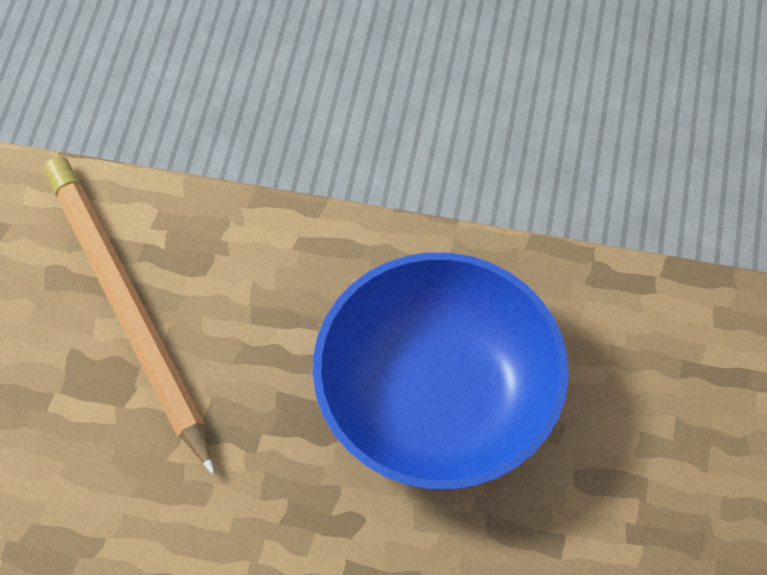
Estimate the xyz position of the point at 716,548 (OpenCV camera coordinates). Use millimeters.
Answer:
(116, 91, 462)

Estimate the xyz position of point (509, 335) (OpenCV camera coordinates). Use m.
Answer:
(0.046, 0.018, 0.486)

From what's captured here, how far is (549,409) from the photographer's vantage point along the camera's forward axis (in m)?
0.459

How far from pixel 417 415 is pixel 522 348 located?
1.78 inches

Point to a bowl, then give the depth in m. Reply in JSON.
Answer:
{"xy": [440, 370], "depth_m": 0.487}

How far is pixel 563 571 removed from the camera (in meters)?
0.459

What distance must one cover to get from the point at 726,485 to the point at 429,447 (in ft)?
0.350

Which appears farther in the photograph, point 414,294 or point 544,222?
point 544,222

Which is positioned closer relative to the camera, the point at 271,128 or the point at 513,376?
the point at 513,376

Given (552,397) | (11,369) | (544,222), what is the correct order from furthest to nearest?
1. (544,222)
2. (11,369)
3. (552,397)

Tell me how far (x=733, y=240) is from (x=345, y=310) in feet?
3.771

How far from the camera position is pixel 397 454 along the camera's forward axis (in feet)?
1.539

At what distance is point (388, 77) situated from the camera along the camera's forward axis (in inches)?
64.75

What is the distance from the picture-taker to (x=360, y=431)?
470 millimetres

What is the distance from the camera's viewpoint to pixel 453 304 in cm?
49.2

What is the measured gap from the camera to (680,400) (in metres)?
0.486

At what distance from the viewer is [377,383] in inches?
19.10

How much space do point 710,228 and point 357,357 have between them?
1.140 meters
